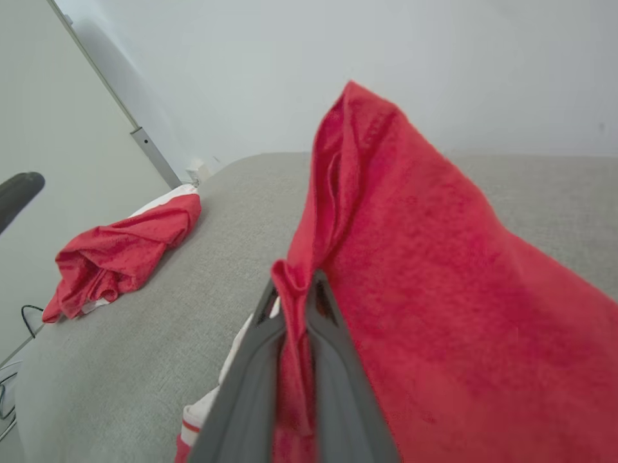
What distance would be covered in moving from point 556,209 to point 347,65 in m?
0.513

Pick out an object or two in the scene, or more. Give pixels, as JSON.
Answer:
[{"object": "red cloth", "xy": [437, 290]}]

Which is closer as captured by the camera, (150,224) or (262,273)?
(262,273)

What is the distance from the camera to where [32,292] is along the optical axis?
862mm

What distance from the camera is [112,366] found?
0.275 meters

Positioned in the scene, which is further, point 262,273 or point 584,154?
point 584,154

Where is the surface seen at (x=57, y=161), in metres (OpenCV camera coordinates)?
(-0.727, -0.203, 0.893)

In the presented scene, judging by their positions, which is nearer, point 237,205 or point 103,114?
point 237,205

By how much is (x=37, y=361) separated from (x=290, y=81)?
2.232 ft

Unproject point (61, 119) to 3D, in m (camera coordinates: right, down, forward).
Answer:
(-0.709, -0.321, 0.892)

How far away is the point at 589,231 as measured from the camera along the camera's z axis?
202 millimetres

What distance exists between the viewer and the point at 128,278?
1.146ft

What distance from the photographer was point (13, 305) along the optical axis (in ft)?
2.724

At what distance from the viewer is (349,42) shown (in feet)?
1.956

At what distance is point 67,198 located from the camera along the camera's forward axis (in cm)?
91.8

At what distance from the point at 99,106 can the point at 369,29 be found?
84.9 centimetres

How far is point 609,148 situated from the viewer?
469mm

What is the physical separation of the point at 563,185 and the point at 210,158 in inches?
42.69
